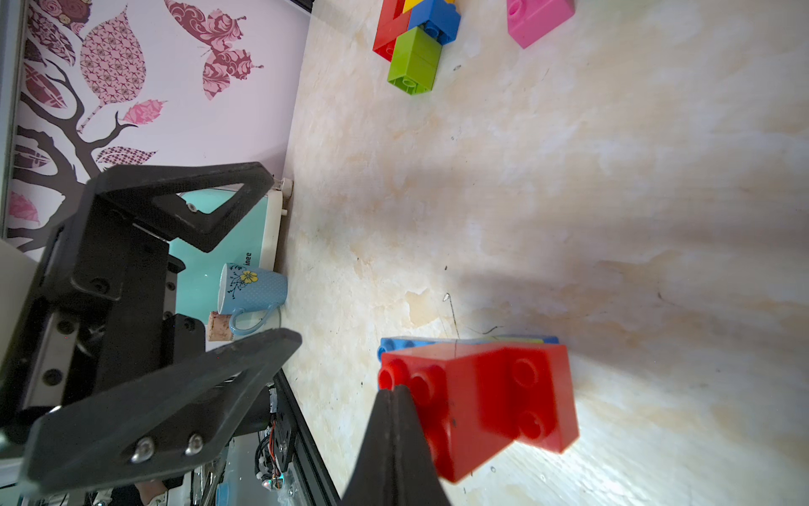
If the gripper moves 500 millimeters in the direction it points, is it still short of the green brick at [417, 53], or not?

No.

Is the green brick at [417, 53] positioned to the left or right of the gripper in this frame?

right

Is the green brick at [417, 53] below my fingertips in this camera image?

No.

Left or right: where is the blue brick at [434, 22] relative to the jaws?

right

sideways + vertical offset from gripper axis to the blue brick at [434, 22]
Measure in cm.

right: 3.1, up: 13.6

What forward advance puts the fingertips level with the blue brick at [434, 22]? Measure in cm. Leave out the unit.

22.5

